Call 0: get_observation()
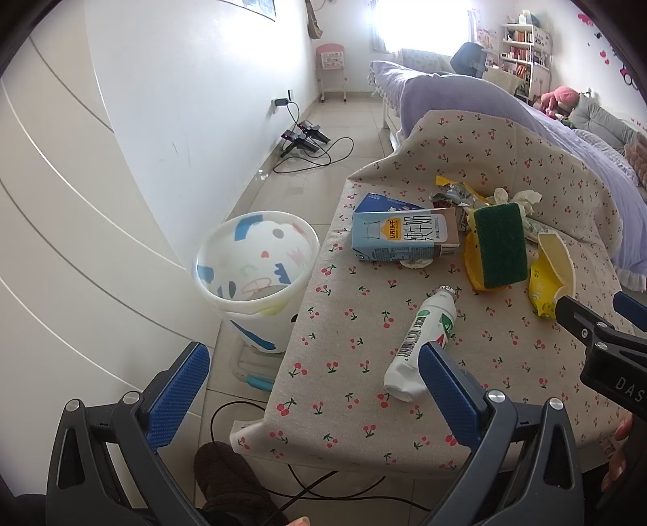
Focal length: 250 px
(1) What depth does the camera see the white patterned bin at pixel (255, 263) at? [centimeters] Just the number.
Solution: 49.7
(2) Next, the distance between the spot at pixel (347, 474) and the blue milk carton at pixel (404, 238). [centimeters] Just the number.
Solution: 49.9
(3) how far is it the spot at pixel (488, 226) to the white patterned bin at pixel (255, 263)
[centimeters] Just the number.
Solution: 42.0
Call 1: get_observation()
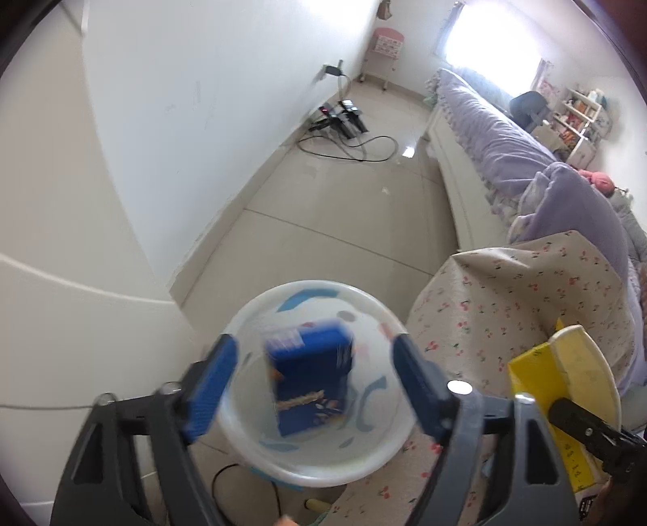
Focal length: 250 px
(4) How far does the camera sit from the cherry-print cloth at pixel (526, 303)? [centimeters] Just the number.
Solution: 28.5
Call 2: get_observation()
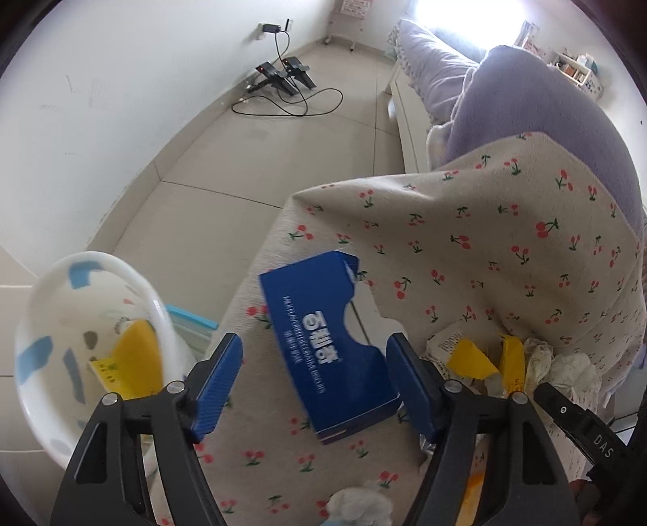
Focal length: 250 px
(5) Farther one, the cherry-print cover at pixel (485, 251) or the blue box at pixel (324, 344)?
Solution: cherry-print cover
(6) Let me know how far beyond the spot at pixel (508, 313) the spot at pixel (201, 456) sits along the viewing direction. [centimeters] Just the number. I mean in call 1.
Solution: 8.5
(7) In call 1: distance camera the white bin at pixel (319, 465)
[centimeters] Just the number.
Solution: 17.5
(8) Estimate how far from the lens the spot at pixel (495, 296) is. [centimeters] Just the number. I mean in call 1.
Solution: 28.3
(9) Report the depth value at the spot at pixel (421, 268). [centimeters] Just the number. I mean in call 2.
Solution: 19.5
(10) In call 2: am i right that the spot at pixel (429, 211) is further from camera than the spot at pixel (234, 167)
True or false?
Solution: False.
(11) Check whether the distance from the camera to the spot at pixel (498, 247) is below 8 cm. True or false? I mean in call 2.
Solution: False.
